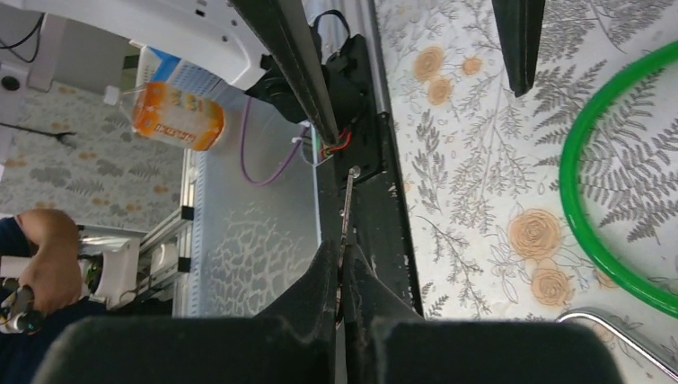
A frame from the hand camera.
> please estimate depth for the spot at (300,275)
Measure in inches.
approx. 19.6 in
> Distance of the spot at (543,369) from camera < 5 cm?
yes
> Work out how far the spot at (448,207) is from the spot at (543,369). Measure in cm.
approx. 34.1 cm
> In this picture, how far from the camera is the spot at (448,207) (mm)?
approx. 361 mm
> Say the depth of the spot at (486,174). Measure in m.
approx. 0.340 m
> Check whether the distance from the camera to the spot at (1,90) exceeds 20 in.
yes
